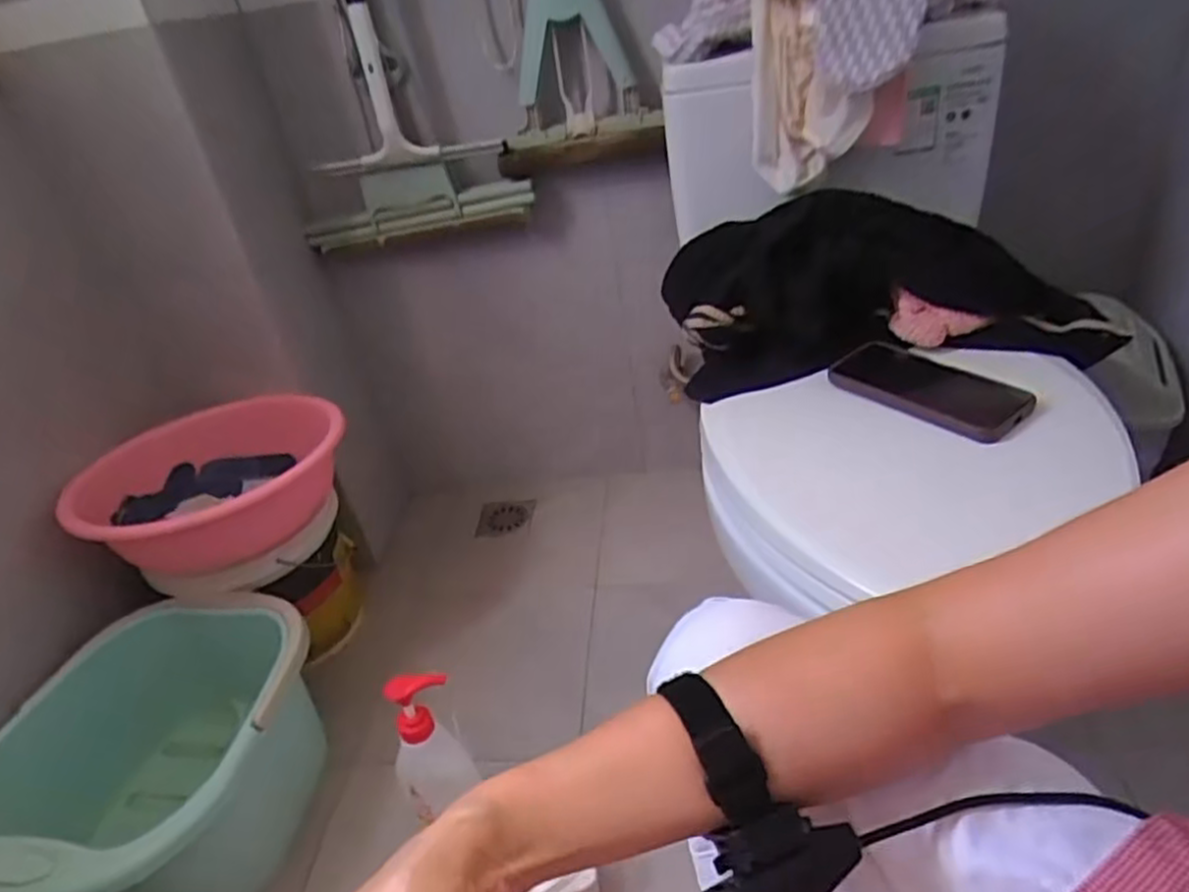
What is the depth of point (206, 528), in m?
0.984
